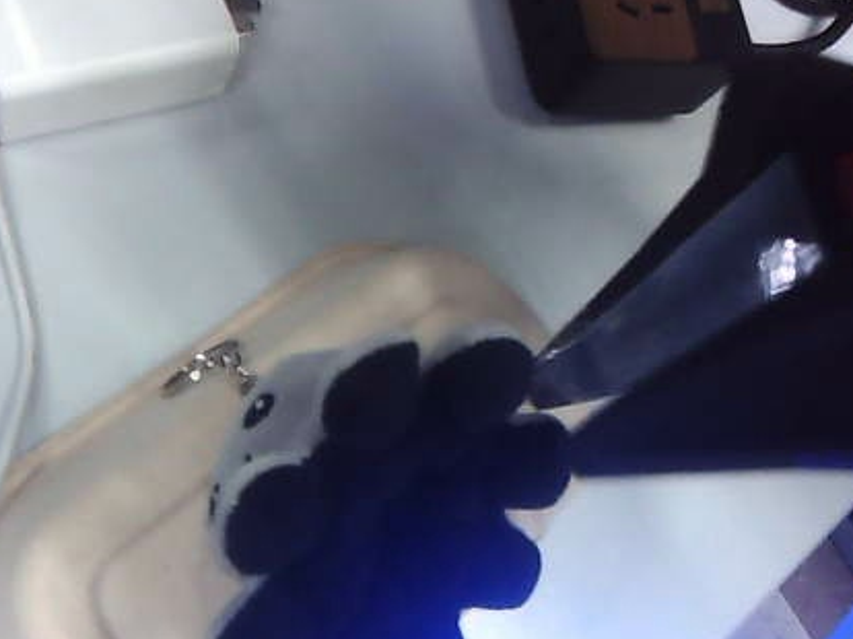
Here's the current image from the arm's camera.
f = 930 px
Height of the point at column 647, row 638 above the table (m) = 0.000
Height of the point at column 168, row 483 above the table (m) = 0.049
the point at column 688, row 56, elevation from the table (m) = 0.037
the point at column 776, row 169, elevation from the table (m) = 0.126
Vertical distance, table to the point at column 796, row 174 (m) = 0.128
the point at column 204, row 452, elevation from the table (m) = 0.049
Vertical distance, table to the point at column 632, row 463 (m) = 0.116
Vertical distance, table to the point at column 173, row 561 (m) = 0.049
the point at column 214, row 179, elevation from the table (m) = 0.000
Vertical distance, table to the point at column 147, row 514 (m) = 0.049
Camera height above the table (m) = 0.262
